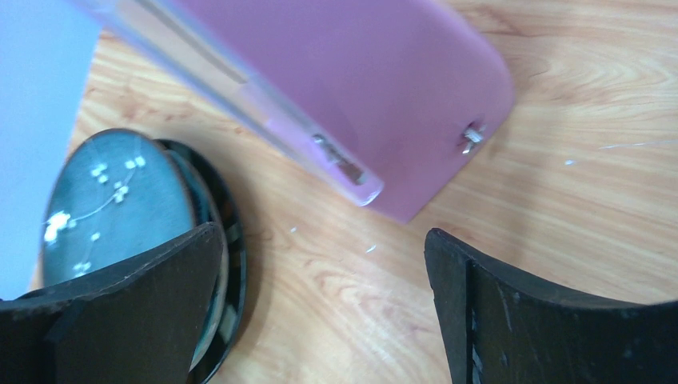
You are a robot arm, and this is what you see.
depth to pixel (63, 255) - 0.320 m
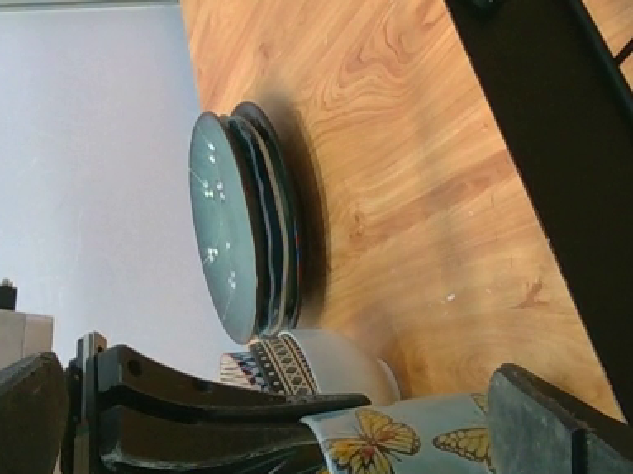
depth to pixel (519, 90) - 0.217 m
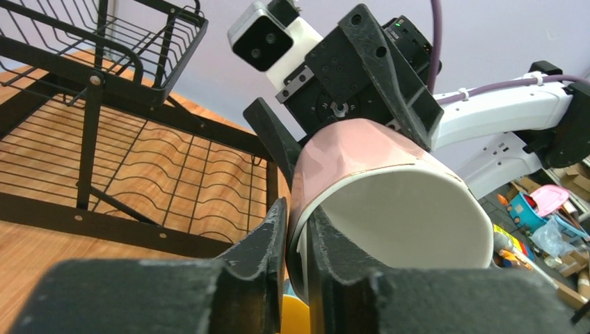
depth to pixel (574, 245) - 3.098 m
